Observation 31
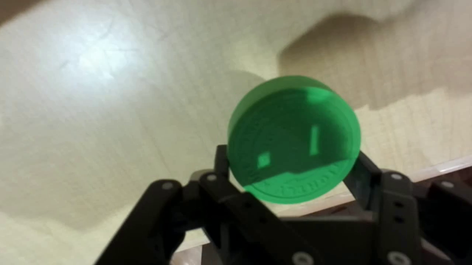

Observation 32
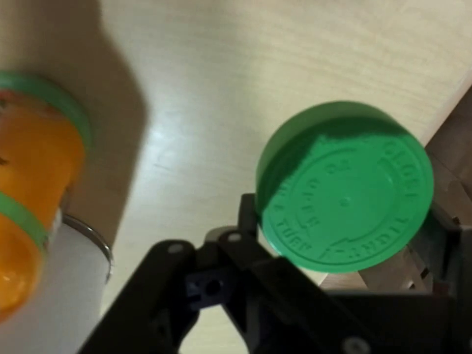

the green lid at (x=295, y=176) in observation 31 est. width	7 cm
